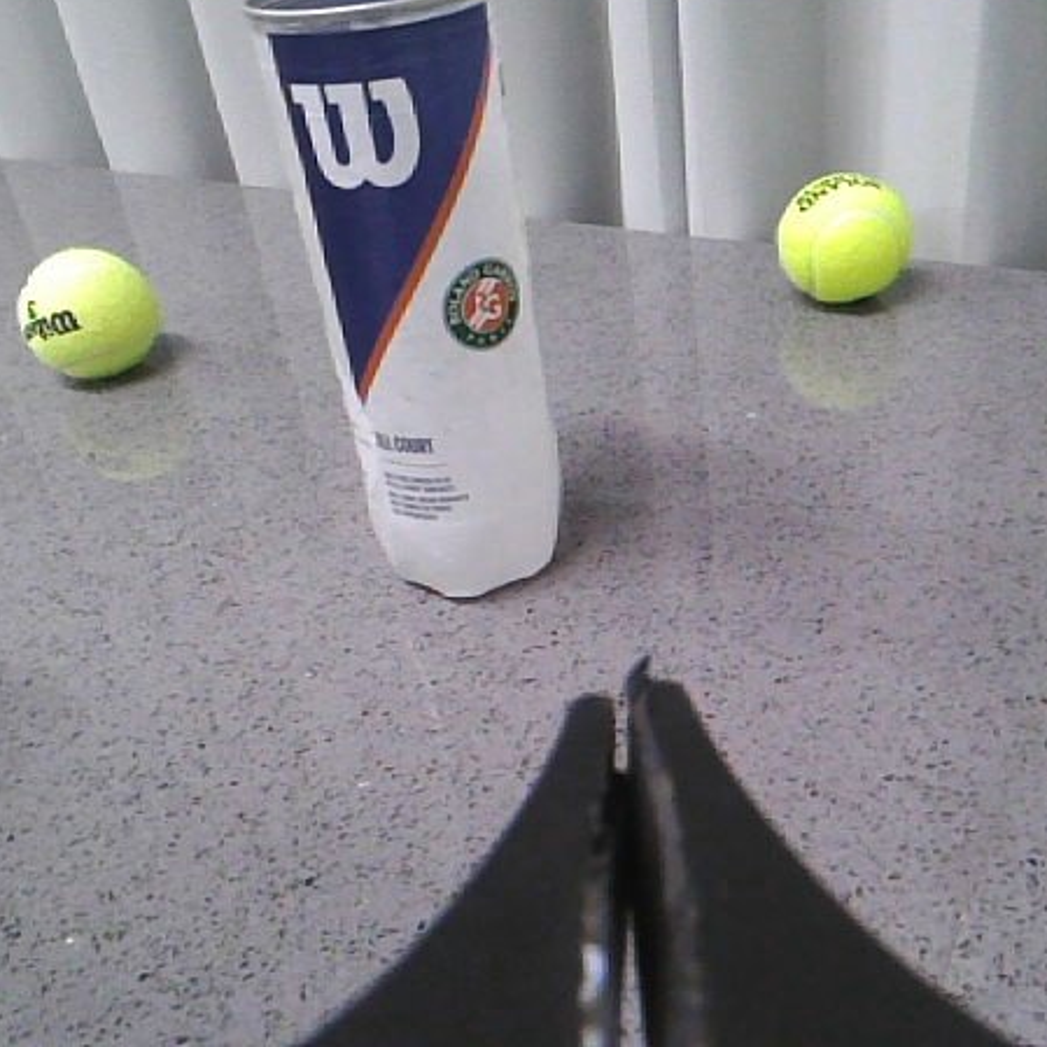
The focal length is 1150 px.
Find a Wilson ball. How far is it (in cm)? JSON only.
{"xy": [89, 311], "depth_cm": 58.4}
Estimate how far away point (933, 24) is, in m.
0.60
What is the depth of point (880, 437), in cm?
49.7
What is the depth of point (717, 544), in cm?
44.1
